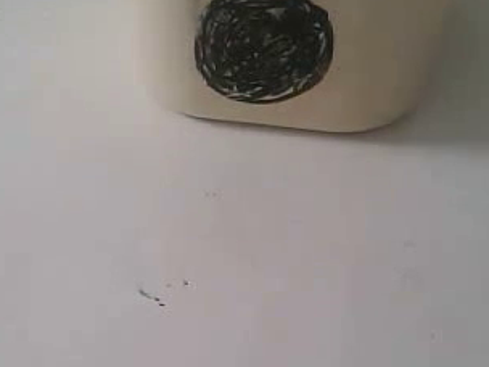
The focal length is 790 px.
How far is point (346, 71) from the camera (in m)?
0.386
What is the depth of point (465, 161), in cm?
41.0
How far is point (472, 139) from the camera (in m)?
0.425
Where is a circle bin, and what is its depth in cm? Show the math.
Pixel: (290, 16)
Endpoints: (137, 18), (443, 18)
Size in the image = 443 - 137 = 306 px
True size ≈ 14.8 cm
Distance = focal length * true size / size in the image = 790 * 14.8 / 306 = 38.2 cm
